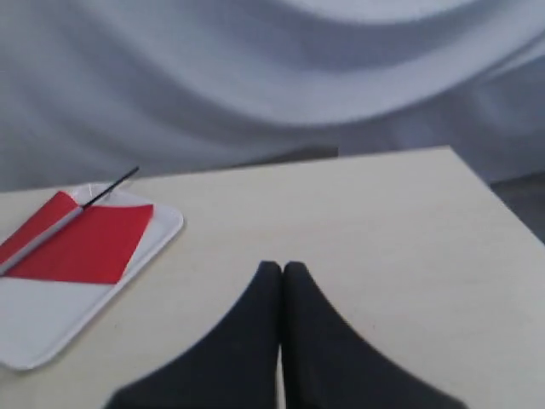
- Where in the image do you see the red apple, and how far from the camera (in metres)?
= not visible
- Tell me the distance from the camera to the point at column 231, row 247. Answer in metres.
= 0.518
